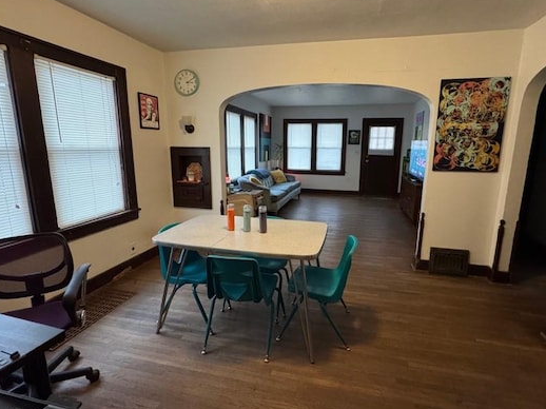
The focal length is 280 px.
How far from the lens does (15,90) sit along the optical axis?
2200 mm

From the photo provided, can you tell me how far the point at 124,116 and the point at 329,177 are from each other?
5.81 metres

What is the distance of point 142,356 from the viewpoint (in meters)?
2.07

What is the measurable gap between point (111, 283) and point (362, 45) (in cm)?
369

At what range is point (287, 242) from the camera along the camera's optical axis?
2.03 metres

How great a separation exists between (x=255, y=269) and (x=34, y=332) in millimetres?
1043

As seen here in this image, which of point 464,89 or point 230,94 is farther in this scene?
point 230,94

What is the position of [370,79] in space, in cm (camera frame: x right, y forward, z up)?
(107, 294, 137)

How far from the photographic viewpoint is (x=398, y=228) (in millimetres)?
4813

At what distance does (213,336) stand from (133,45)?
3.14 meters

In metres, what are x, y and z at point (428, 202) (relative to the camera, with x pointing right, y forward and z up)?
(1.78, 3.07, 0.02)

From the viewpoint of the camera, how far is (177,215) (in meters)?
4.06

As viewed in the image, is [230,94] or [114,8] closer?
[114,8]

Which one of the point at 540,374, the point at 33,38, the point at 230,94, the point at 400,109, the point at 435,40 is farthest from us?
the point at 400,109

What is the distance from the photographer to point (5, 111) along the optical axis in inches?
86.4

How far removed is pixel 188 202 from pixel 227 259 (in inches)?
93.2

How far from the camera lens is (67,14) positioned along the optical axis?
8.18 ft

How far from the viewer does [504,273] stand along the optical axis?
2.87 meters

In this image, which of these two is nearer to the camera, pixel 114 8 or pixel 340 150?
pixel 114 8

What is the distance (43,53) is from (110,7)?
65 centimetres

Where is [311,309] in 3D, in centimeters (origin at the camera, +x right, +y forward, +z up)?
(36, 257, -95)

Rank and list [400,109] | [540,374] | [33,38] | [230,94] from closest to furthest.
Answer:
1. [540,374]
2. [33,38]
3. [230,94]
4. [400,109]

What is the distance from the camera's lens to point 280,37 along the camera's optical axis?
295 centimetres
